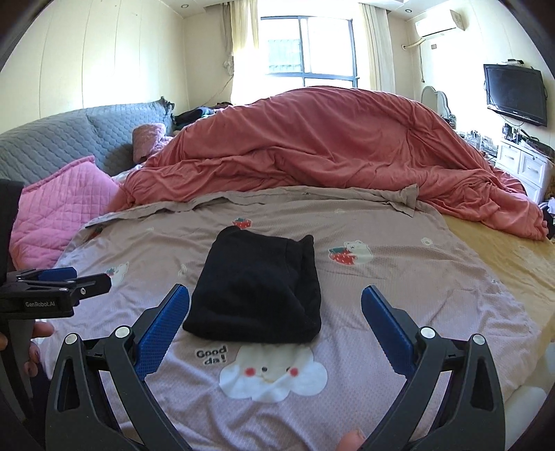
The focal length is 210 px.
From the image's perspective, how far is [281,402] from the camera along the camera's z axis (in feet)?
0.62

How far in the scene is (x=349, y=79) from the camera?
107.11 inches

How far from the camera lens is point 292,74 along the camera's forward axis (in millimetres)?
2671

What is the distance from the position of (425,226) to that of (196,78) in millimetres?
3110

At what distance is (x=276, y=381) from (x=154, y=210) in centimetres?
67.6

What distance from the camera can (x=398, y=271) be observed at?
1.204 ft

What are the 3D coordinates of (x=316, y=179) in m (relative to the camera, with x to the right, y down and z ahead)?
(0.138, -0.163, 0.694)

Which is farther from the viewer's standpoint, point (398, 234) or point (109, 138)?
point (109, 138)

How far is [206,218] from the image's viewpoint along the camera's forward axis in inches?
24.58

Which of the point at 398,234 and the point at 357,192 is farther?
the point at 357,192

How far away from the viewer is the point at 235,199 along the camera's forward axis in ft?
2.28

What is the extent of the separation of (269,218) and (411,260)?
38.8 centimetres

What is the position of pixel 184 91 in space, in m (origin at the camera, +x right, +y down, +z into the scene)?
(-1.236, -1.860, 2.264)

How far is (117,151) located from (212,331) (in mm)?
1329

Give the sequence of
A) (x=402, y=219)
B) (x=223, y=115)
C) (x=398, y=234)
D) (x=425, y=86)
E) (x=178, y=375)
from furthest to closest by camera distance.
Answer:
(x=425, y=86) → (x=223, y=115) → (x=402, y=219) → (x=398, y=234) → (x=178, y=375)

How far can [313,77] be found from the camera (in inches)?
106.91

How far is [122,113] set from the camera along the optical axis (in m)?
1.05

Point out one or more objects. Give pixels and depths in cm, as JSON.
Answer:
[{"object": "printed bedspread", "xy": [399, 302], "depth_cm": 30.4}]
